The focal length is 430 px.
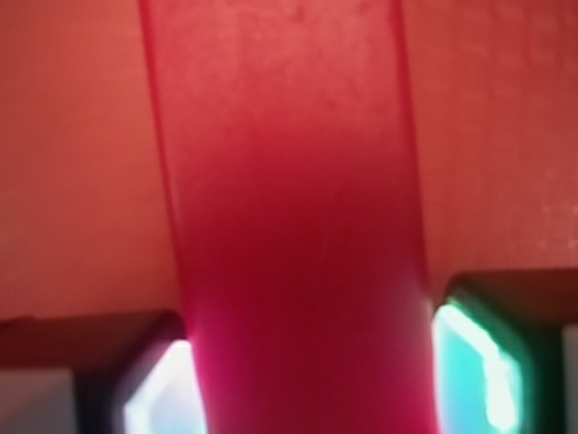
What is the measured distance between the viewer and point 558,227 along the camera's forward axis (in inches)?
3.78

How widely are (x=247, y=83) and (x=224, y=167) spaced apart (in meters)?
0.014

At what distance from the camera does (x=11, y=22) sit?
7.8cm

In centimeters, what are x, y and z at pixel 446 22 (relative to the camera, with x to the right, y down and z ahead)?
(3.3, -4.0, 8.5)

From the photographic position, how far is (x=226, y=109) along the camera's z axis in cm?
7.1

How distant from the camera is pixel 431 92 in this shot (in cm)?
8.7

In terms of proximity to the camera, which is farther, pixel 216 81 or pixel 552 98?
pixel 552 98

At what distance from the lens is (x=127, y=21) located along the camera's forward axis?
80 millimetres

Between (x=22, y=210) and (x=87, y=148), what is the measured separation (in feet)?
0.058

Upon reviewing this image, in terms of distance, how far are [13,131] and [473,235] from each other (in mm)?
97

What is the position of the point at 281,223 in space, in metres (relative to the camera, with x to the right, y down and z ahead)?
(-0.001, 0.001, 0.073)

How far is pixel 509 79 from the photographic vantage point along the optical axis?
8.8 cm

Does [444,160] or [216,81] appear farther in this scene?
[444,160]

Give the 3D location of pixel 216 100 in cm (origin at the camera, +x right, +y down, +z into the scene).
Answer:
(-1.2, -1.9, 7.0)

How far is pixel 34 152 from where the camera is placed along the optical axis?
0.083 m

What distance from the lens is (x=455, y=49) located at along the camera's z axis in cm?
8.6

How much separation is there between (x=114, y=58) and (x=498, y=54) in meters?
0.079

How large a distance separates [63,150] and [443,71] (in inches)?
3.07

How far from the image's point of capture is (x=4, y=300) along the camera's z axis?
0.089 m
